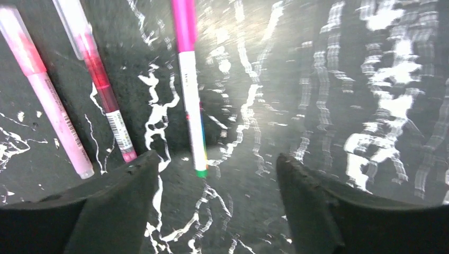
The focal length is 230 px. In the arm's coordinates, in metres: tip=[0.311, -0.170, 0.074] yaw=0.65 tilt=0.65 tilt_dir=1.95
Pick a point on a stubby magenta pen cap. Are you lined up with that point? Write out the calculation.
Stubby magenta pen cap: pixel (14, 32)
Where the gripper would land if lowered vertically: (206, 137)
Gap right in the image: about -0.119 m
Gap up in the image: about 0.077 m
Image right, in the arm's axes = (cos(yaw), sin(yaw)) = (cos(0.65), sin(0.65)) = (0.796, 0.605)
Image up, in the arm's axes = (-sin(yaw), cos(yaw)) = (-0.605, 0.796)
Move = gap right * image right + gap up * image up = -0.119 * (0.796, 0.605) + 0.077 * (-0.605, 0.796) = (-0.141, -0.011) m
New position = tip + move = (0.311, -0.170) + (-0.141, -0.011) = (0.170, -0.181) m
Length of the move = sqrt((-0.141)^2 + (-0.011)^2) = 0.141 m
Lined up (within 0.02 m)? 0.141 >= 0.02, so no
